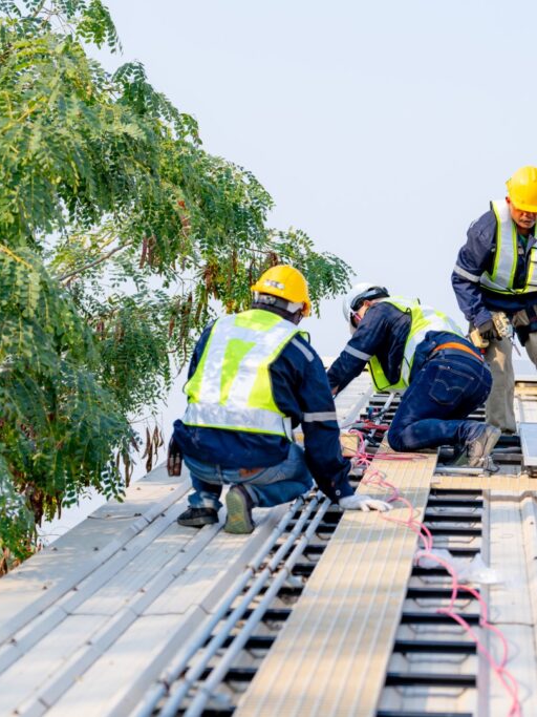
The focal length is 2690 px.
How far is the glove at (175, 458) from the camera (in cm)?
975.0
